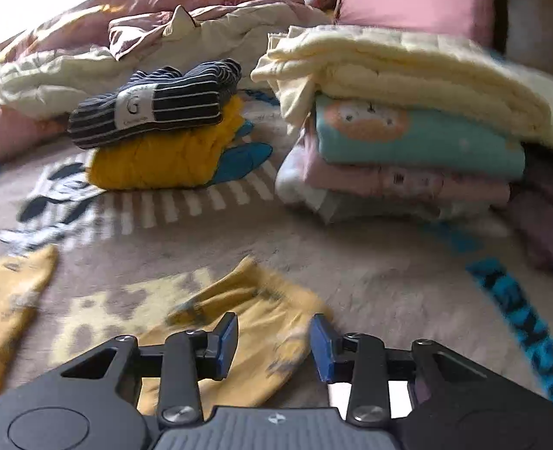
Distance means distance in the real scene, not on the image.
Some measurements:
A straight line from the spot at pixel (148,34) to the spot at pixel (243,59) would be 20.6 centimetres long.
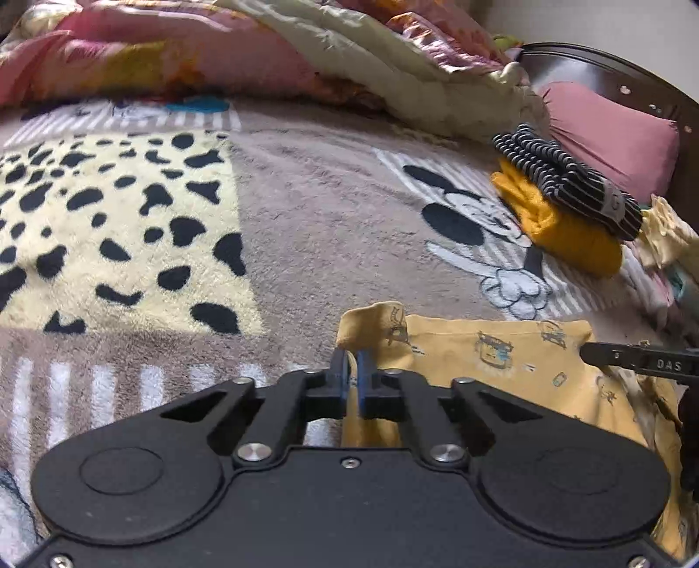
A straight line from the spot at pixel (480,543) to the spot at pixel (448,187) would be 38.1 centimetres long.
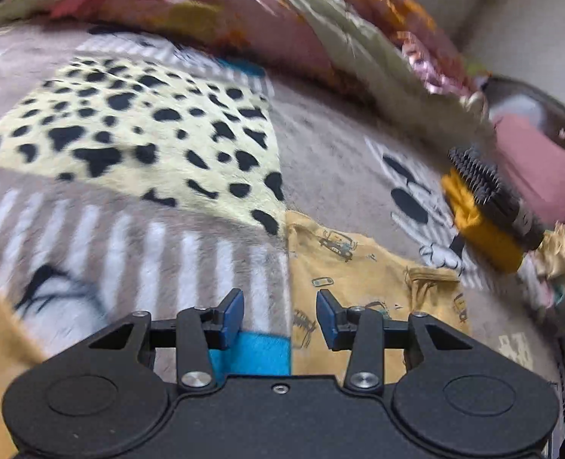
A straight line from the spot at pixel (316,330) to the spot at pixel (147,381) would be 13.6 centimetres long.
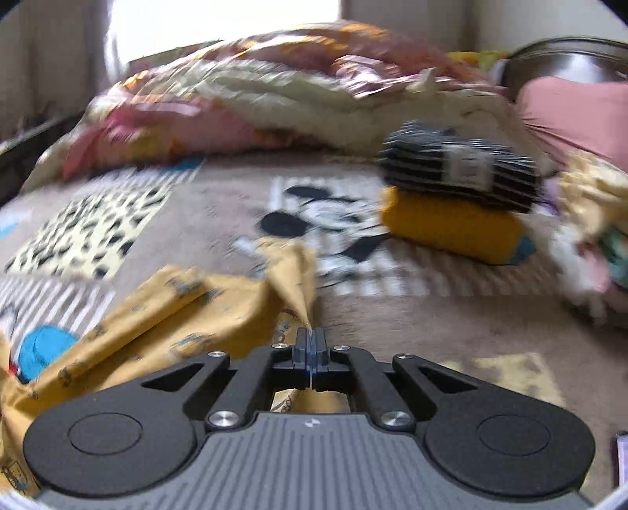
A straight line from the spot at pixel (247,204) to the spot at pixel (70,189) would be 55.5 centimetres long.
